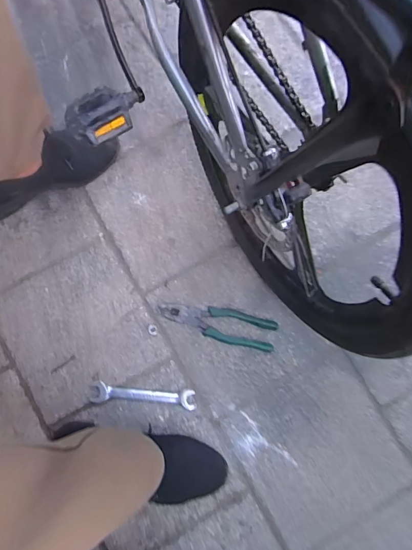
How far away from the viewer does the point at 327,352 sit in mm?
692

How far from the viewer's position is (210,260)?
728 mm

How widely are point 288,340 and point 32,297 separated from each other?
454 mm

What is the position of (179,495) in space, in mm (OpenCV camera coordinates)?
(-40, 339, 606)

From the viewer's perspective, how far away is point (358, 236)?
0.730 metres

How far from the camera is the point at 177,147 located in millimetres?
776

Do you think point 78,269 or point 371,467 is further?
point 78,269

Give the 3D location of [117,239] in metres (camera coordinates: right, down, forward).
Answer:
(-0.160, -0.063, 0.739)

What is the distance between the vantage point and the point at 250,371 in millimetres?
682

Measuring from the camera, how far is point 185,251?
0.730 metres

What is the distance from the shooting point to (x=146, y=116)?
785 mm

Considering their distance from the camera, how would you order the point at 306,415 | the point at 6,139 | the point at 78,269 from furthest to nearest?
the point at 78,269 → the point at 306,415 → the point at 6,139

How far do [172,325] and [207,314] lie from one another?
63 millimetres

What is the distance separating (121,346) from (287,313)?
0.293 meters

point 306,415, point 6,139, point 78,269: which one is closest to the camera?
point 6,139

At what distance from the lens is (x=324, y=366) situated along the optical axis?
68.6cm

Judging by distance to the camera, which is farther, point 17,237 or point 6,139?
point 17,237

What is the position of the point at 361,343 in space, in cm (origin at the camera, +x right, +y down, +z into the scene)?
(19.2, 8.5, 50.3)

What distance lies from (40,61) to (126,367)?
0.611 m

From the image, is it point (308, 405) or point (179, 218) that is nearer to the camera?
point (308, 405)

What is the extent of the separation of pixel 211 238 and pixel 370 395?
379 mm

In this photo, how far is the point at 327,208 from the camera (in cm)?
74.8

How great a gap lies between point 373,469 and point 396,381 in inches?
5.75
